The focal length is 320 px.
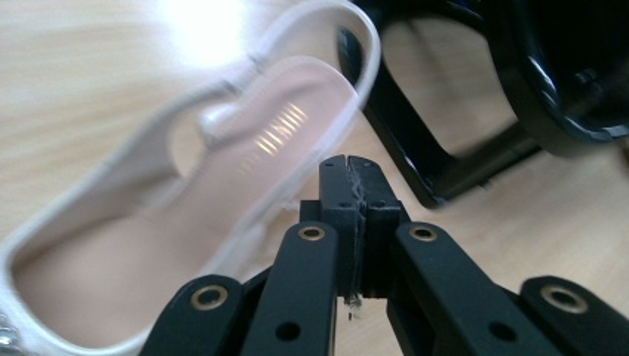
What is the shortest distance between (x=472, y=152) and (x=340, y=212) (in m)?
0.147

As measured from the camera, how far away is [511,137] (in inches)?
6.75

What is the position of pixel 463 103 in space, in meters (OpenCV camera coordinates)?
(0.141, -0.071, 0.304)

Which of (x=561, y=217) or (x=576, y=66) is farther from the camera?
(x=561, y=217)

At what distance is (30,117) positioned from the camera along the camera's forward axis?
180 millimetres

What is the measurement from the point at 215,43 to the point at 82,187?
142 mm

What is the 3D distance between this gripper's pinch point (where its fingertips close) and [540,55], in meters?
0.118

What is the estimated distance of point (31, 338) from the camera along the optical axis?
114 millimetres

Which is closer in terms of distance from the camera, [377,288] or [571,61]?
[377,288]

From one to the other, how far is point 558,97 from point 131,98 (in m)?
0.237

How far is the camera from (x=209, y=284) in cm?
6.2

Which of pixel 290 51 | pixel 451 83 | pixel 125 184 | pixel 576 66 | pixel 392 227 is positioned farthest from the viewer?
pixel 451 83

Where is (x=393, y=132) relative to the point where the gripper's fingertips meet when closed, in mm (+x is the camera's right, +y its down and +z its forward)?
(50, -36, 132)

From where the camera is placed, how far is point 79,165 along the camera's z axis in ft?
0.583

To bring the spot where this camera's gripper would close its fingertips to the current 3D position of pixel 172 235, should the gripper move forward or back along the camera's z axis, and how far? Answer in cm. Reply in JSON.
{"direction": "forward", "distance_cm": 6.2}

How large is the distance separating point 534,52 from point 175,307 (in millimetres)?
176

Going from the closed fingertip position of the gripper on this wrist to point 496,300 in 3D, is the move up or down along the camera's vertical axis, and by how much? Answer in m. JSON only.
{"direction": "down", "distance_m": 0.019}

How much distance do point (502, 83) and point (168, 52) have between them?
214 millimetres

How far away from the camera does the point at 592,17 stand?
147 mm

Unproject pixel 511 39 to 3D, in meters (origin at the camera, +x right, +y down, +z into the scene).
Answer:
(0.093, -0.066, 0.151)

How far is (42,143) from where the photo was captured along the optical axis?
0.580 feet

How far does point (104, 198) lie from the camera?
0.169 m

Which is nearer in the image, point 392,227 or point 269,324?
point 269,324

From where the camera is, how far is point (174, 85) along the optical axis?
0.219 meters

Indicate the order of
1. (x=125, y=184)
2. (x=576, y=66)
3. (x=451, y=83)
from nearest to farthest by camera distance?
(x=576, y=66), (x=125, y=184), (x=451, y=83)

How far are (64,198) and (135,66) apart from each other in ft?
0.329

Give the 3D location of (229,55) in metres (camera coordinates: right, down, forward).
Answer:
(-0.065, -0.093, 0.245)
